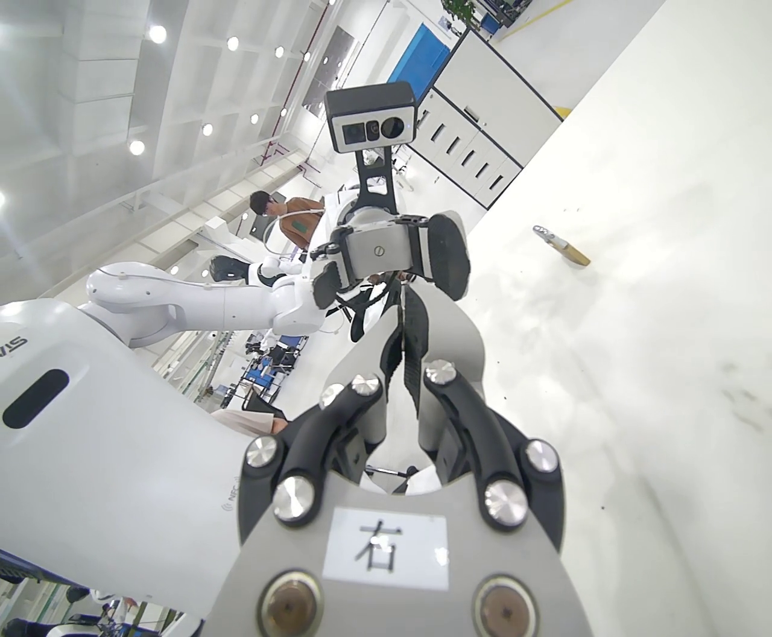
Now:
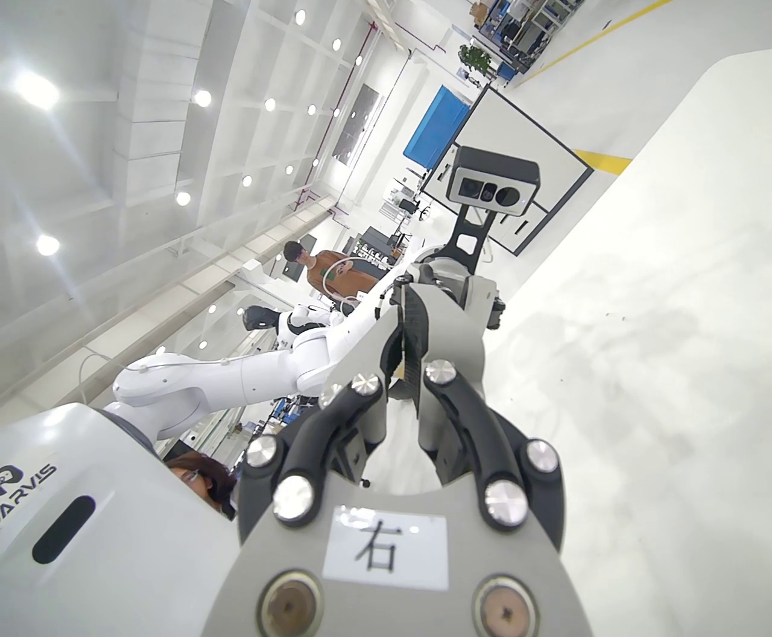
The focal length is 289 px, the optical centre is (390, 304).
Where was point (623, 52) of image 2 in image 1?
[603, 9]
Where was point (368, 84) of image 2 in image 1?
[342, 27]
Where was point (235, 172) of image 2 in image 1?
[194, 119]
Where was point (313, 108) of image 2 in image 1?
[281, 50]
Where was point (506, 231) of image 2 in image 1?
[481, 187]
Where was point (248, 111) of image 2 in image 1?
[209, 51]
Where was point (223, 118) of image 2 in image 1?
[180, 57]
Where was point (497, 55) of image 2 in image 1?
[482, 5]
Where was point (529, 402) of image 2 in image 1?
[494, 300]
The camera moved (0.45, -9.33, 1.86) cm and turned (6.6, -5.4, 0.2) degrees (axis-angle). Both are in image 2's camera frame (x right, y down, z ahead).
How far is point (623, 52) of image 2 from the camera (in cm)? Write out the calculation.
Same point in image 1: (603, 9)
Lens distortion: too large to triangulate
Depth ≈ 228.5 cm
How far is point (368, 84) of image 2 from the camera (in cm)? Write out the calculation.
Same point in image 1: (342, 27)
Lens distortion: too large to triangulate
Depth ≈ 591.5 cm
